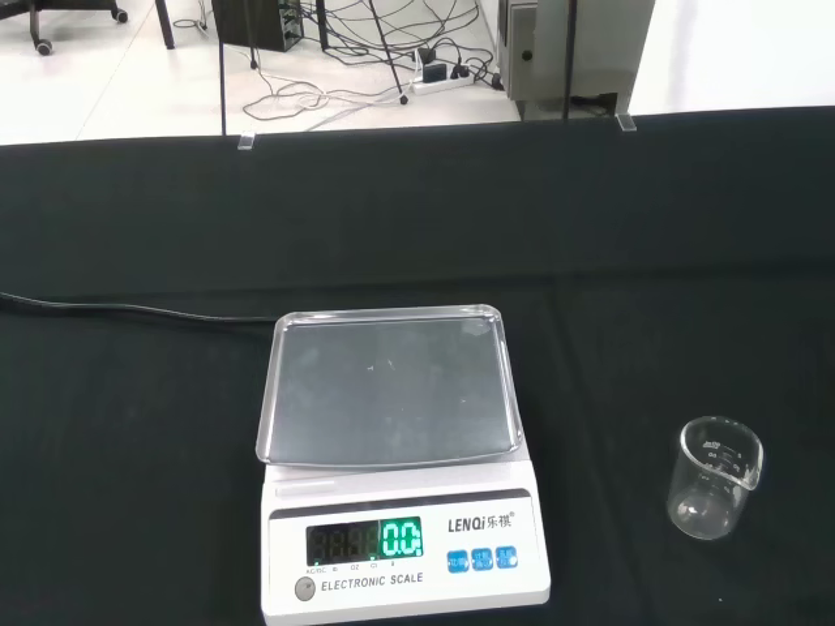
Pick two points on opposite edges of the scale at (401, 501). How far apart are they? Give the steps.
Actual size ~ 18.3 cm
Edge pixels: (266, 470), (528, 457)
Size in the image = sqrt((528 - 266)**2 + (470 - 457)**2) = 262 px
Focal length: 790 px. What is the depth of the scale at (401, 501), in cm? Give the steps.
Depth = focal length * actual size / size in the image = 790 * 18.3 / 262 = 55.2 cm
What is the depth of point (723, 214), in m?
0.89
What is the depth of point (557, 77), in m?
2.46
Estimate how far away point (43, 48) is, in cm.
309.4
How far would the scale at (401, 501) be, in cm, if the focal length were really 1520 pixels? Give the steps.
Depth = focal length * actual size / size in the image = 1520 * 18.3 / 262 = 106.2 cm
